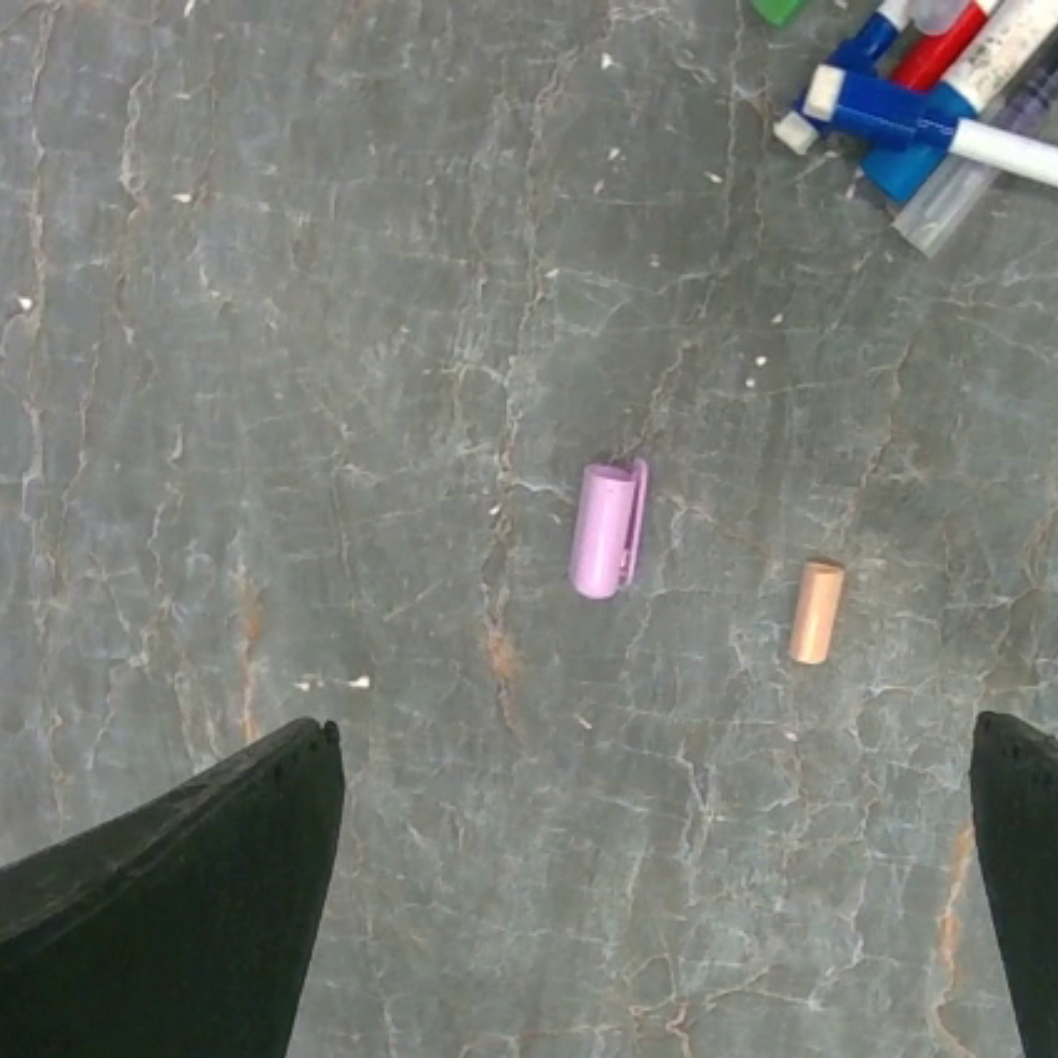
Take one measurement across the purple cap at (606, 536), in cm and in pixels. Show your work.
True size ≈ 4.1 cm
Edge pixels: (597, 596), (617, 468)
Apparent size = sqrt((617 - 597)^2 + (596 - 468)^2) = 130 px
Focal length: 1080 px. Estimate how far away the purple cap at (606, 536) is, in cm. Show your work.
Depth = focal length * true size / apparent size = 1080 * 4.1 / 130 = 34.1 cm
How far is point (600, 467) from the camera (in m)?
0.343
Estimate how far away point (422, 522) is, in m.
0.372
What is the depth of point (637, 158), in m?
0.327
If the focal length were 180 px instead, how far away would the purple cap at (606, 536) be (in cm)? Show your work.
Depth = focal length * true size / apparent size = 180 * 4.1 / 130 = 5.7 cm
